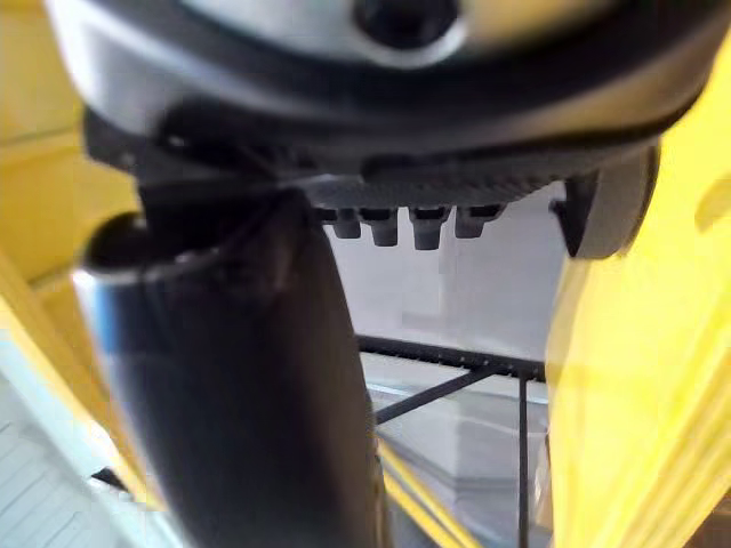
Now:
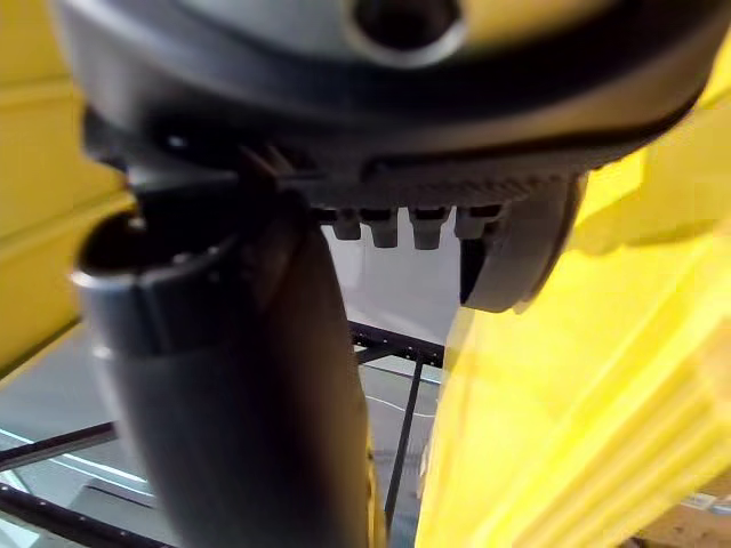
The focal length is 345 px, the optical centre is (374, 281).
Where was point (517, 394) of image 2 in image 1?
[634, 398]
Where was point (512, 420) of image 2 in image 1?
[632, 417]
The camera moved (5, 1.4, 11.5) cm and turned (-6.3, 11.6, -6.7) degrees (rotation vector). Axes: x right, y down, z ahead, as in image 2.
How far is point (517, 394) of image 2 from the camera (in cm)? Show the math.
Same point in image 1: (634, 398)
Lens distortion: small
With the camera's turn undone = (634, 398) rotated by (6.3, -11.6, 6.7) degrees = (521, 368)
Shift in y = 368 - 394 = -26 px
Pixels from centre = 368 - 281 = 87 px
Depth = (focal length * move down - pixels from centre * move ahead) / shift = (345 * 1.4 - 87 * 11.5) / (-26) = (483 - 1000.5) / (-26) = -517.5 / (-26) = 19.9 cm
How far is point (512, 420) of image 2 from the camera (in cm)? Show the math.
Same point in image 1: (632, 417)
Lens distortion: small
With the camera's turn undone = (632, 417) rotated by (6.3, -11.6, 6.7) degrees = (517, 384)
Shift in y = 384 - 420 = -36 px
Pixels from centre = 384 - 281 = 103 px
Depth = (focal length * move down - pixels from centre * move ahead) / shift = (345 * 1.4 - 103 * 11.5) / (-36) = (483 - 1184.5) / (-36) = -701.5 / (-36) = 19.5 cm
